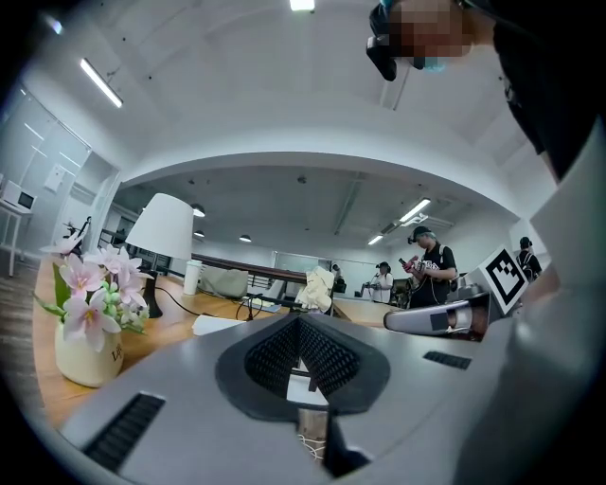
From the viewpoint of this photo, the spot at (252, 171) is 3.17 m away.
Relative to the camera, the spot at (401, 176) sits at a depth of 1.29 m.
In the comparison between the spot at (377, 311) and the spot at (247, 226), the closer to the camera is the spot at (377, 311).
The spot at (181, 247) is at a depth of 0.34 m.
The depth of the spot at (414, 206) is 2.83 m.
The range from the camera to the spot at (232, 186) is 3.70 m.
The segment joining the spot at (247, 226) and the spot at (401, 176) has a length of 5.12 m.
